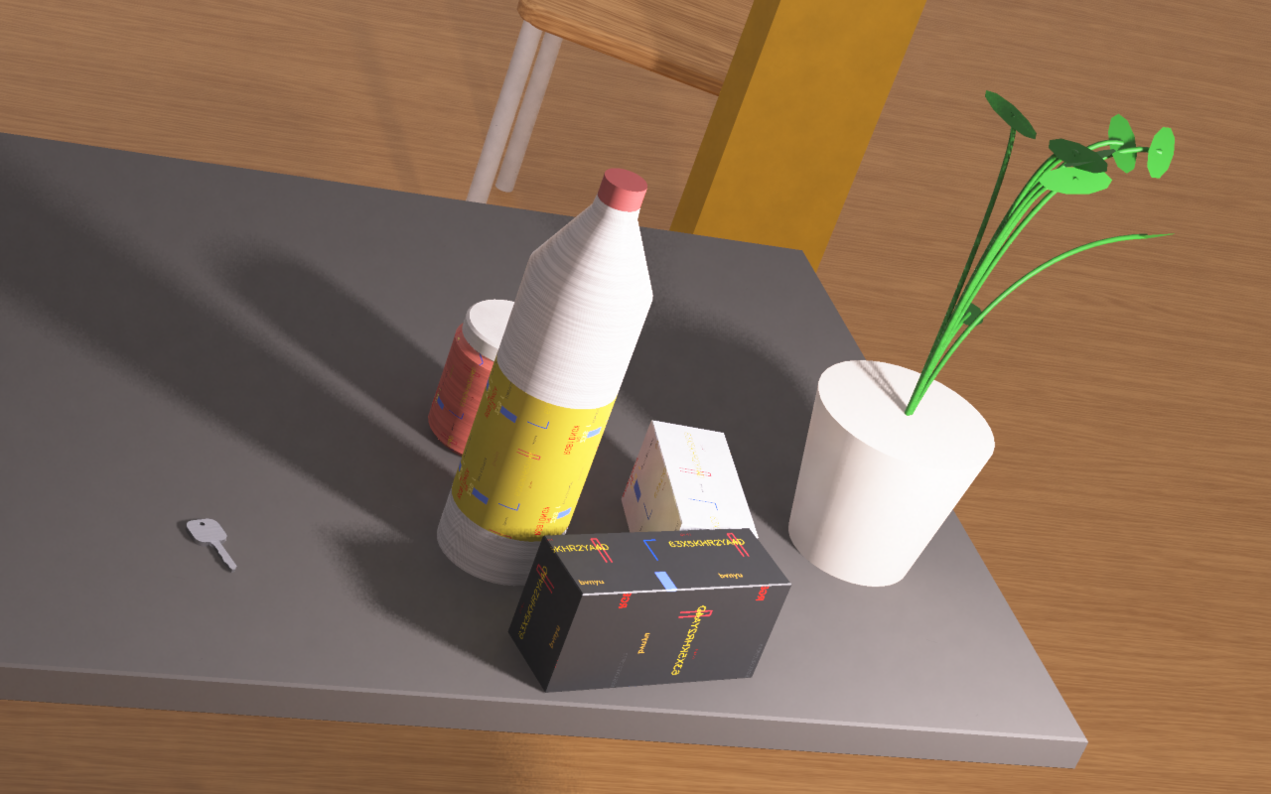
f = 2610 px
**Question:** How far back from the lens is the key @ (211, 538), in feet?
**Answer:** About 5.8 feet.

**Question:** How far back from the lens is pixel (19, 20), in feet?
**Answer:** About 12.9 feet.

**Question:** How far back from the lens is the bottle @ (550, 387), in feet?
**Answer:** About 5.8 feet.

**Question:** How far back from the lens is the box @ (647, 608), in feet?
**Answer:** About 5.7 feet.

